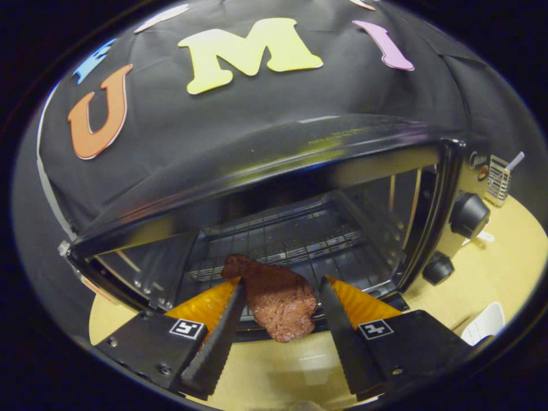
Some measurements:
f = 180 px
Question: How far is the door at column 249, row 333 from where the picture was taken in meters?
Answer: 0.140 meters

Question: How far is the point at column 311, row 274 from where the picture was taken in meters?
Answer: 0.191 meters

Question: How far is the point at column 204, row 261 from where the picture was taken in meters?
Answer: 0.230 meters

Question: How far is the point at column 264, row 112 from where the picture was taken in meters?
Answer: 0.388 meters

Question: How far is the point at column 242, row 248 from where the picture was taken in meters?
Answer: 0.253 meters

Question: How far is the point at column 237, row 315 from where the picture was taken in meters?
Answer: 0.111 meters

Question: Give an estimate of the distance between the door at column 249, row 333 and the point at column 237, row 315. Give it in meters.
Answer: 0.062 meters

